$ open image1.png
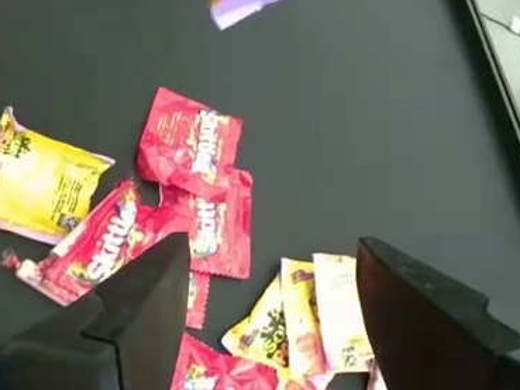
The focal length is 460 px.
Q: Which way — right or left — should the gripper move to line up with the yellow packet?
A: left
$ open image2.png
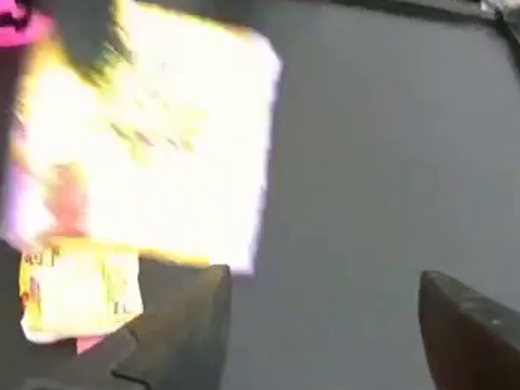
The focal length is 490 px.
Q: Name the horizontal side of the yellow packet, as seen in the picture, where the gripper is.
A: right
